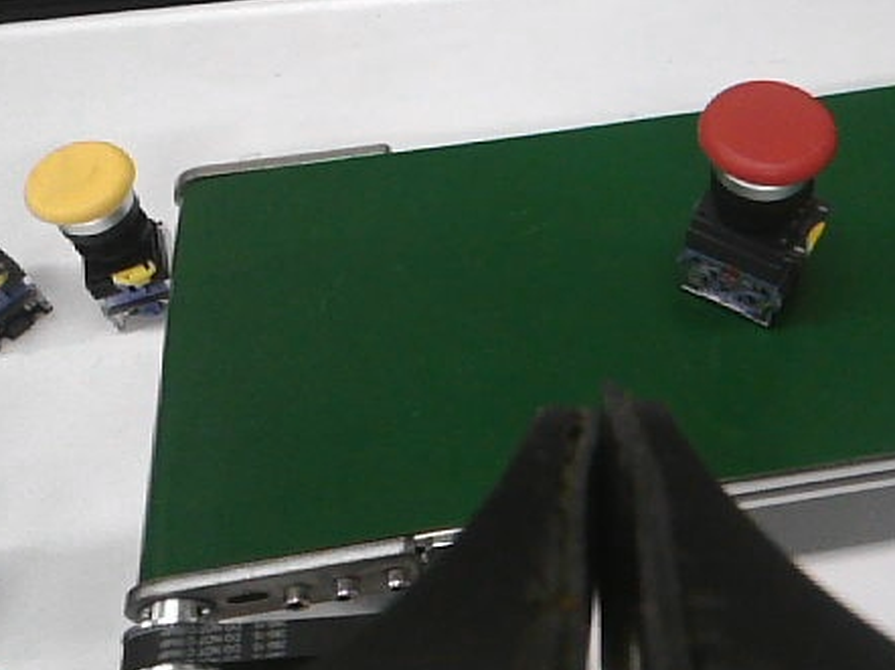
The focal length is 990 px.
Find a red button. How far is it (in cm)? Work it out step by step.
Position in the image: (768, 134)
Endpoints: (699, 133), (837, 133)
Span in pixels = 837 - 699 = 138 px
Physical span ≈ 3.8 cm
Depth = focal length · physical span / span in pixels = 990 · 3.8 / 138 = 27.3 cm
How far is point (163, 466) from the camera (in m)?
0.300
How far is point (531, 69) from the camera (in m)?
0.501
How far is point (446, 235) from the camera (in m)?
0.350
